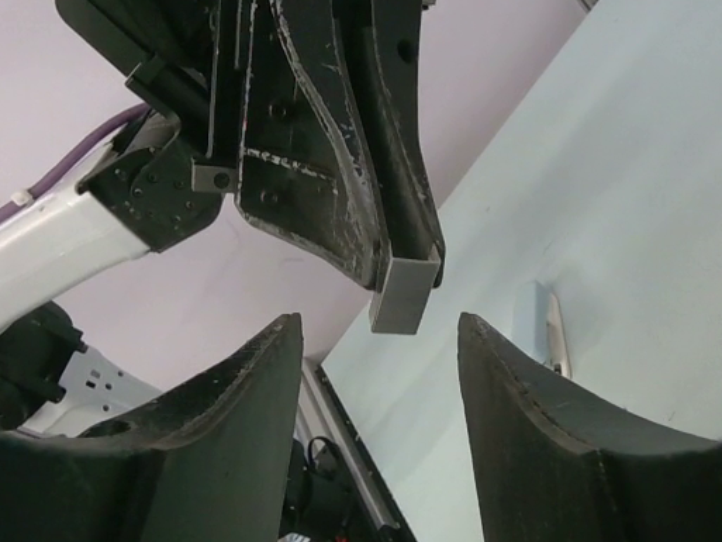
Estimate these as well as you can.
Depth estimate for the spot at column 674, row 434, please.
About 7.0 cm
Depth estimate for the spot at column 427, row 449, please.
About 58.1 cm
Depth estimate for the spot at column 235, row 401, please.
About 8.8 cm
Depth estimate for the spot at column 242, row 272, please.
About 79.1 cm
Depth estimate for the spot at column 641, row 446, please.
About 6.2 cm
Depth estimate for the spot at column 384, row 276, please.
About 14.5 cm
